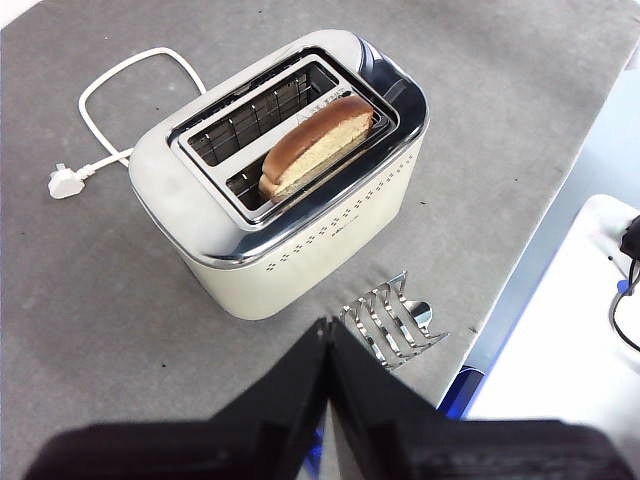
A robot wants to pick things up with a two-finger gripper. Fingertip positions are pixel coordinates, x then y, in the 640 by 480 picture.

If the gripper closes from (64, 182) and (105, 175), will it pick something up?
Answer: No

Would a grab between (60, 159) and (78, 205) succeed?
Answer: Yes

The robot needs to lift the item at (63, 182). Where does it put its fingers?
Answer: [[61, 159], [81, 202]]

